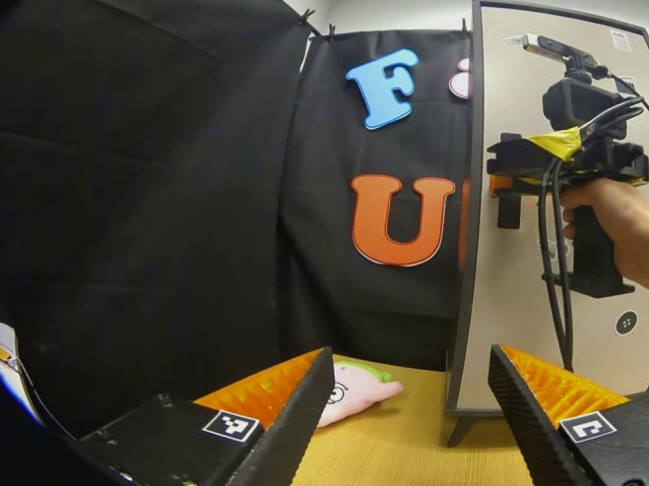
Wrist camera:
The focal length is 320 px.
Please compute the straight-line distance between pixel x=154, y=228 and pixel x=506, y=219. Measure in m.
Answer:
0.756 meters
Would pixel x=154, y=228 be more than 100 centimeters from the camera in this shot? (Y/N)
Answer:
N
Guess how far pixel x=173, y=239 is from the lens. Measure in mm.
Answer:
751 millimeters
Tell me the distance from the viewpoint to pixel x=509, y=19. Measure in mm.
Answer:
345 millimeters
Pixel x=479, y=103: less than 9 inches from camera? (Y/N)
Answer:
N
